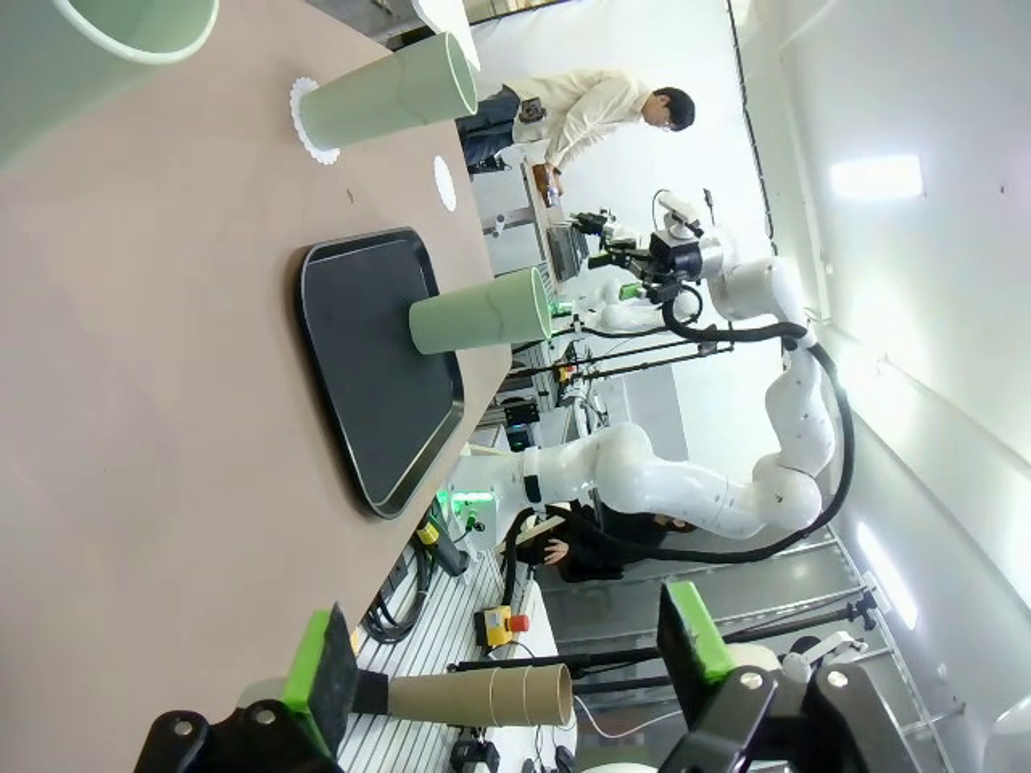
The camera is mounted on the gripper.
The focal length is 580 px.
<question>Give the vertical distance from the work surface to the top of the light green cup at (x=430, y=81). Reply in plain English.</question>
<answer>It reaches 15.5 centimeters.</answer>
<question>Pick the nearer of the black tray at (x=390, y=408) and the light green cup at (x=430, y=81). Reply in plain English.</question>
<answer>The light green cup, it seems.</answer>
